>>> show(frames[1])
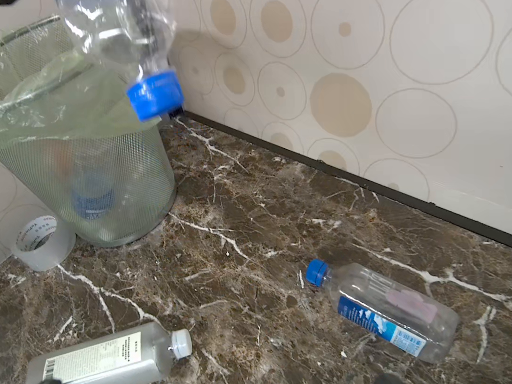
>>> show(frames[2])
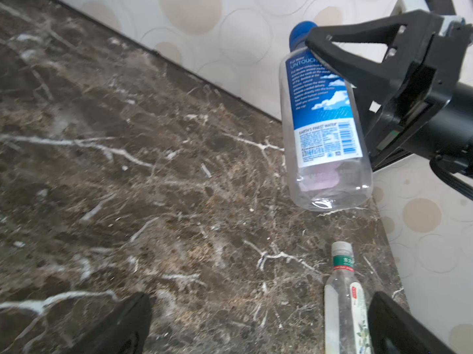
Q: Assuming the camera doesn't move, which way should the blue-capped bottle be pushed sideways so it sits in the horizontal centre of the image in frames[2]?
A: Left.
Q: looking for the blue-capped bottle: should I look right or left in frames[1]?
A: Right.
